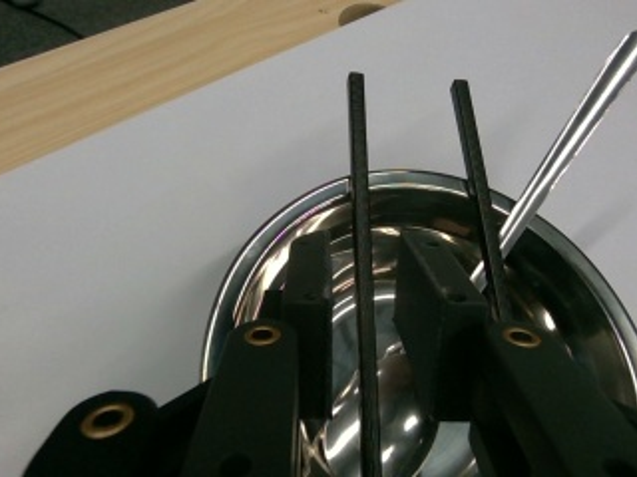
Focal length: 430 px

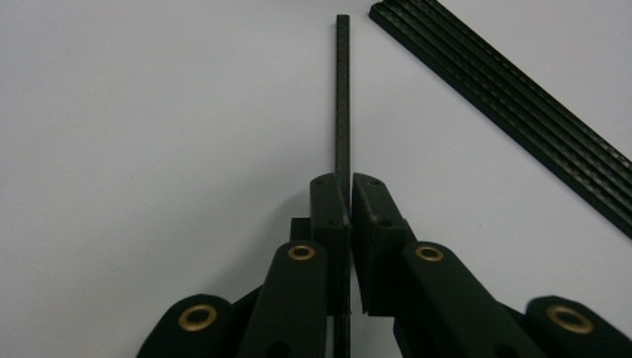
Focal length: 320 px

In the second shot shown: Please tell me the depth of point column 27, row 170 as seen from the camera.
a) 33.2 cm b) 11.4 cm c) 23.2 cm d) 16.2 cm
b)

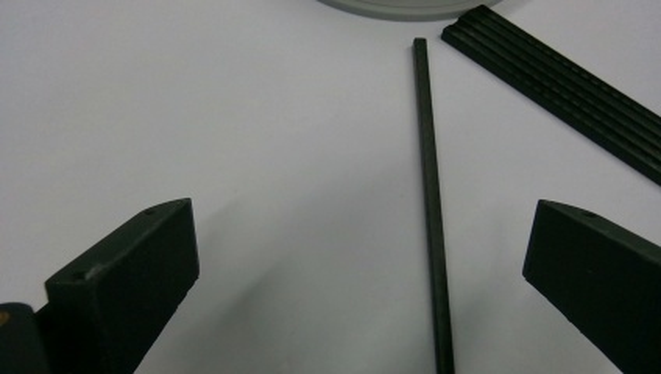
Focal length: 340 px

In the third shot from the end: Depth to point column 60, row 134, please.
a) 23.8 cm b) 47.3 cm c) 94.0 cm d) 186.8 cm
a)

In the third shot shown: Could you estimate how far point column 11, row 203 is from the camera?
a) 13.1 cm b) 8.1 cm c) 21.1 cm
a)

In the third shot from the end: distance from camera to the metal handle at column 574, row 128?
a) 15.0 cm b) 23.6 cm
a)

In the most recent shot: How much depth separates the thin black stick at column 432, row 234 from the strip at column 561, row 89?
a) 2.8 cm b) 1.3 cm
a)

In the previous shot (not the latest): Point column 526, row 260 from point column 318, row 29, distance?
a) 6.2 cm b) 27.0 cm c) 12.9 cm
c)

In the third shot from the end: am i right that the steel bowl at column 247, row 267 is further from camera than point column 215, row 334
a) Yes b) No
a)

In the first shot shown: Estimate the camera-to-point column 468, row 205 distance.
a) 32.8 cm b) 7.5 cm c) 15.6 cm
c)

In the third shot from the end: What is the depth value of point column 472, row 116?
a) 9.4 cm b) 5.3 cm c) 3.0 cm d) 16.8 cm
d)

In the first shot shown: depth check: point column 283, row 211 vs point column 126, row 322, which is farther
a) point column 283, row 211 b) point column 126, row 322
b)

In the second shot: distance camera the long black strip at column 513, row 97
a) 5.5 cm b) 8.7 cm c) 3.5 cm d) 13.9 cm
d)

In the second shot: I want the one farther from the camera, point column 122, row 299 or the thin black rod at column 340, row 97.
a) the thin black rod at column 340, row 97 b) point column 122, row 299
a)

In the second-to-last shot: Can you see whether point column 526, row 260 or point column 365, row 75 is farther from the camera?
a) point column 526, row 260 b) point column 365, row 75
b)

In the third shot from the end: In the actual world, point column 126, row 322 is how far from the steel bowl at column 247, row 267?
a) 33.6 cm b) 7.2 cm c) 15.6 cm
b)

